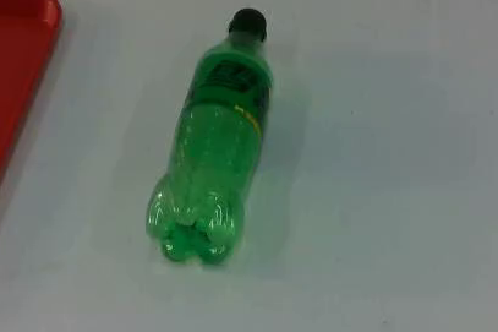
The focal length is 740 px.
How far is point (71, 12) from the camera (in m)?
0.69
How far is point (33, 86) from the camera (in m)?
0.61
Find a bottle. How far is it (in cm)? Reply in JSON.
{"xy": [197, 203], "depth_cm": 46.4}
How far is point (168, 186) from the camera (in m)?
0.48
